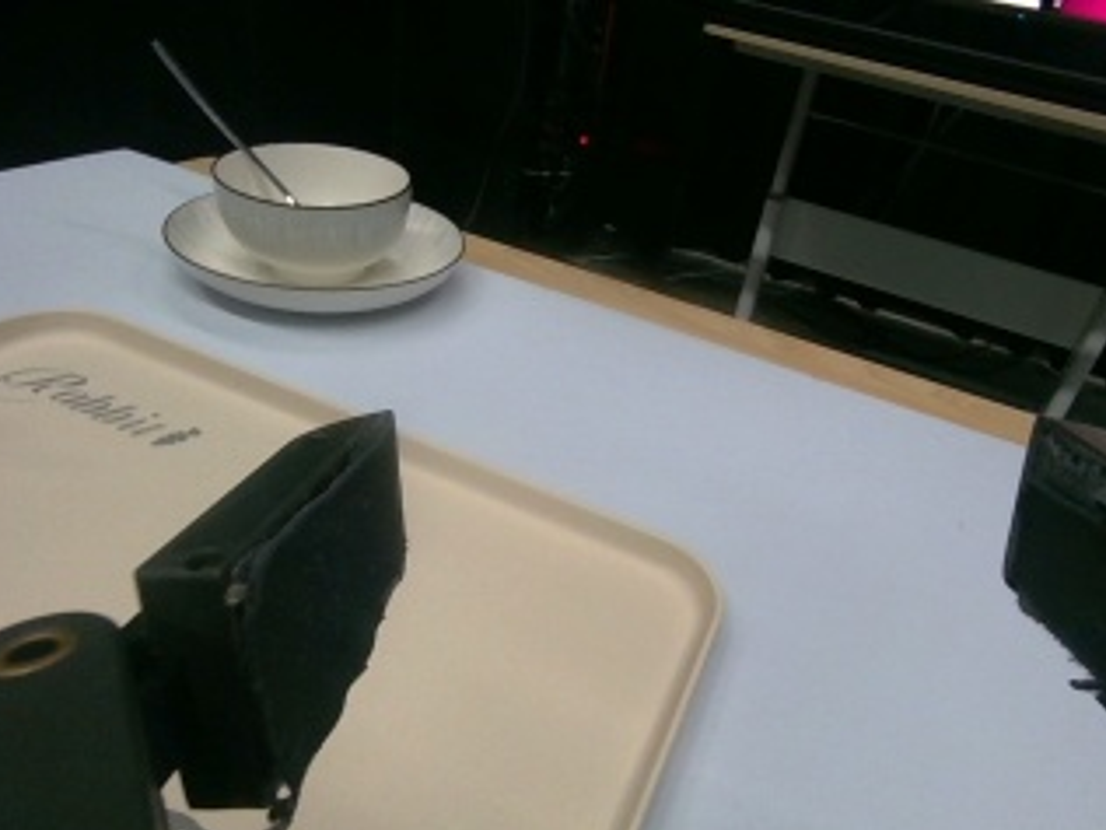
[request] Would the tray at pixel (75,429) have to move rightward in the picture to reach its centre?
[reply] Yes
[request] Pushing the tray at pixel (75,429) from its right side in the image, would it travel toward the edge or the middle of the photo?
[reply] The edge
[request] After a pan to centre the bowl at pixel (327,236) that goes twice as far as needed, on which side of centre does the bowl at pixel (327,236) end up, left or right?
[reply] Right
